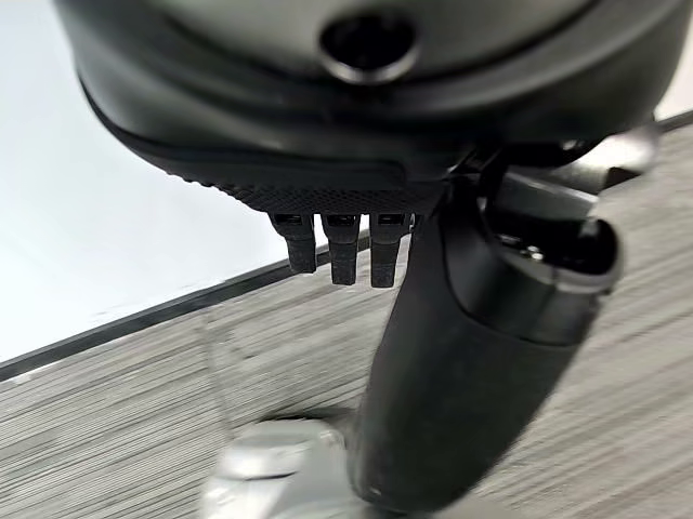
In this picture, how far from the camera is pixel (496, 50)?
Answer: 0.042 m
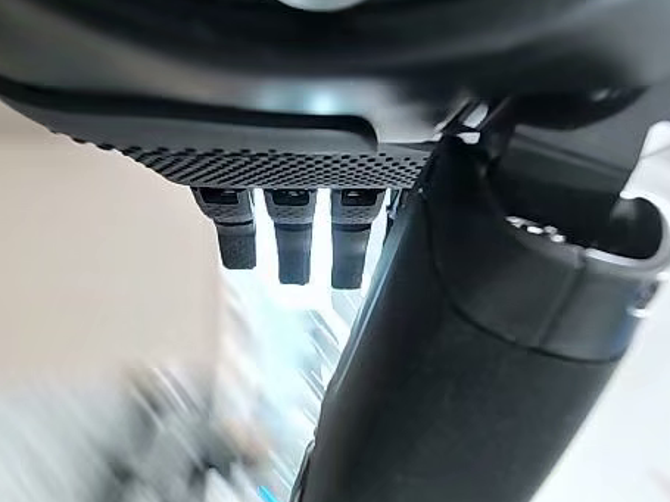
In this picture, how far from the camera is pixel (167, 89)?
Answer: 0.061 m
